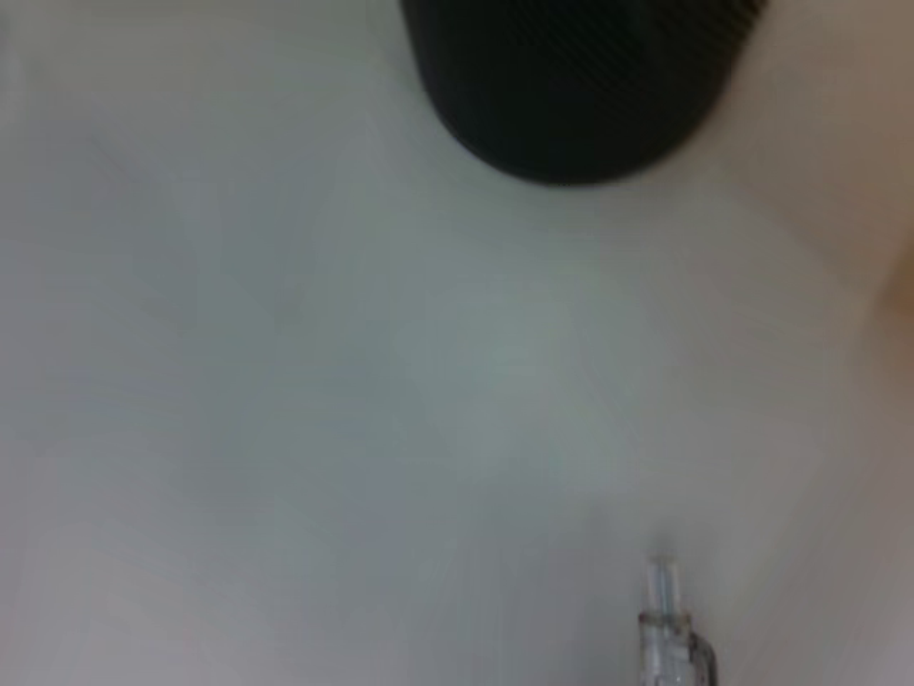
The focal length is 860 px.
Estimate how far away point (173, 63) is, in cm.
22.2
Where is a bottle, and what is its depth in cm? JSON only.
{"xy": [649, 82], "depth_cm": 18.9}
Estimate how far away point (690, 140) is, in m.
0.211
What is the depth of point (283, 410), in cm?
20.9
